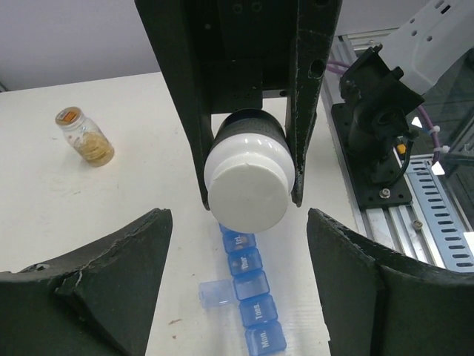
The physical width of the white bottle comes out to 4.7 centimetres.
